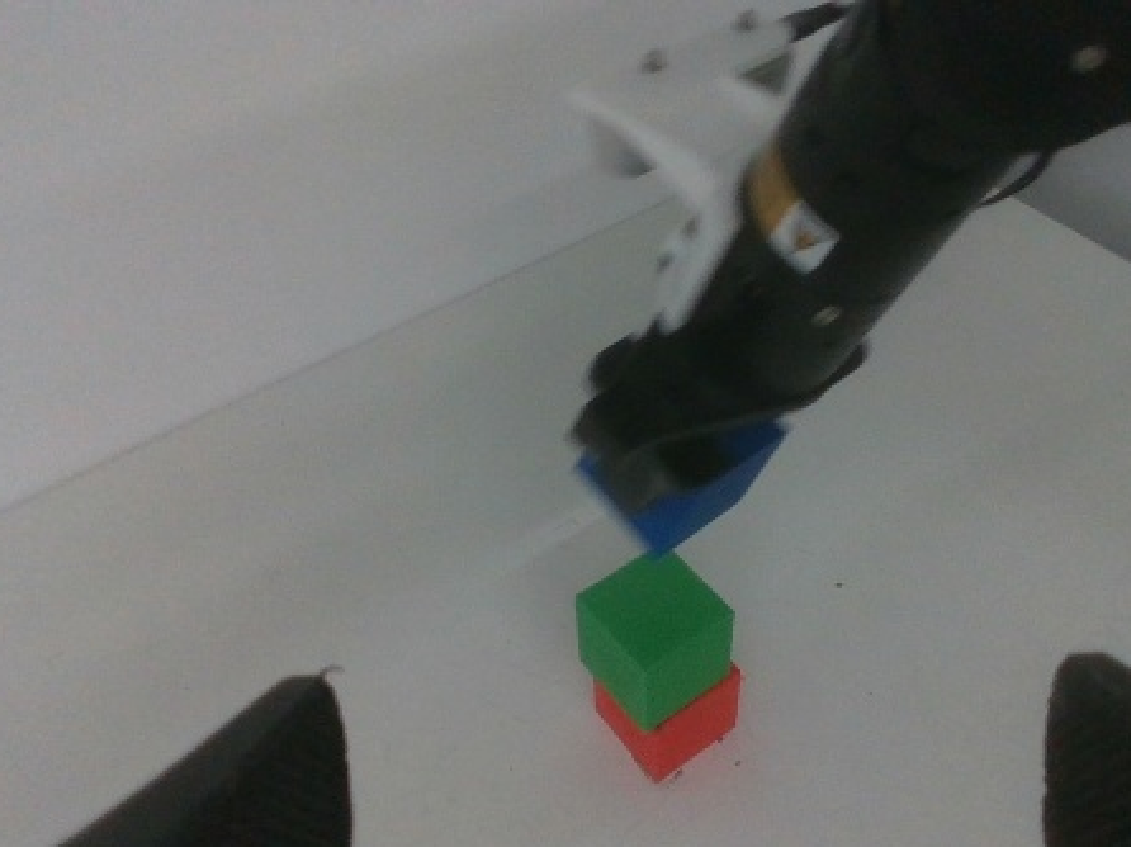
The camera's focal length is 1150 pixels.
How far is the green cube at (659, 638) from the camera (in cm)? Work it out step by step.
Real size ≈ 6.9 cm
Edge pixels: (613, 573), (699, 695)
Size in pixels = √((699 − 613)² + (695 − 573)²) = 149 px
Distance from the camera = focal length × real size / size in pixels = 1150 × 6.9 / 149 = 53.3 cm
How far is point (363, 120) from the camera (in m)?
0.689
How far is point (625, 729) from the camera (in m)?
0.548
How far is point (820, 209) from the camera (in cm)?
27.7
